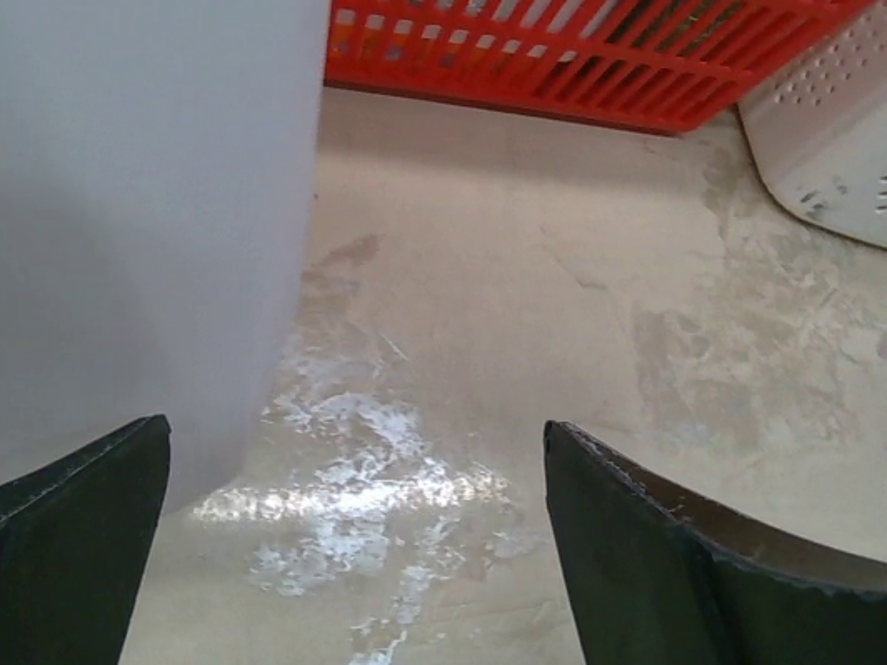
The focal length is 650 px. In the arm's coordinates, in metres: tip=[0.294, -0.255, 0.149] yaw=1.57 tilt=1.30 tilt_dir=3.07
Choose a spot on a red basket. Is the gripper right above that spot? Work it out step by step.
Red basket: at (644, 27)
Spot straight below the gripper: (286, 531)
Gap right in the picture ≈ 0.150 m
Gap up in the picture ≈ 0.232 m
Picture right, in the arm's axes = (cos(yaw), sin(yaw)) = (cos(1.57), sin(1.57)) = (0.001, 1.000)
Picture up, in the arm's axes = (-sin(yaw), cos(yaw)) = (-1.000, 0.001)
Move = gap right × picture right + gap up × picture up = 0.150 × (0.001, 1.000) + 0.232 × (-1.000, 0.001) = (-0.232, 0.150) m
New position = tip + move = (0.294, -0.255) + (-0.232, 0.150) = (0.062, -0.105) m
Distance to move = √((-0.232)² + 0.150²) = 0.276 m
Lined up (within 0.02 m)? 0.276 ≥ 0.02, so no
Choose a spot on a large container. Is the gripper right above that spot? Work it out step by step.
Large container: at (831, 127)
Spot straight below the gripper: (286, 531)
Gap right in the picture ≈ 0.293 m
Gap up in the picture ≈ 0.227 m
Picture right, in the arm's axes = (cos(yaw), sin(yaw)) = (cos(1.57), sin(1.57)) = (0.001, 1.000)
Picture up, in the arm's axes = (-sin(yaw), cos(yaw)) = (-1.000, 0.001)
Move = gap right × picture right + gap up × picture up = 0.293 × (0.001, 1.000) + 0.227 × (-1.000, 0.001) = (-0.227, 0.293) m
New position = tip + move = (0.294, -0.255) + (-0.227, 0.293) = (0.067, 0.038) m
Distance to move = √((-0.227)² + 0.293²) = 0.371 m
Lined up (within 0.02 m)? 0.371 ≥ 0.02, so no
